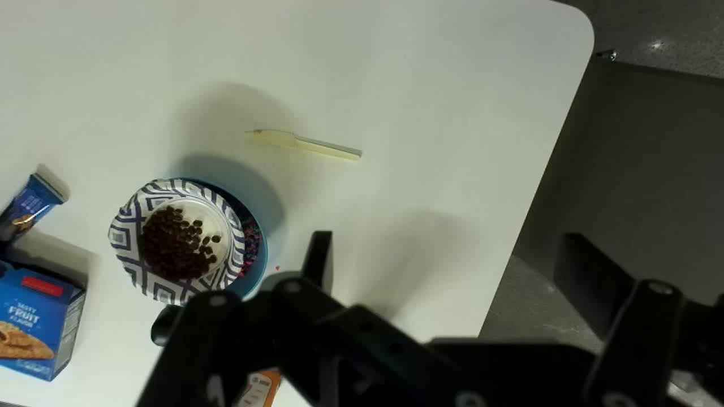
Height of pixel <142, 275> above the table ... 8.8 cm
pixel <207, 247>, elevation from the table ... 6.0 cm
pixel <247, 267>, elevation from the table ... 7.5 cm
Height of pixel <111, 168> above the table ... 0.0 cm
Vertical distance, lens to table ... 53.1 cm
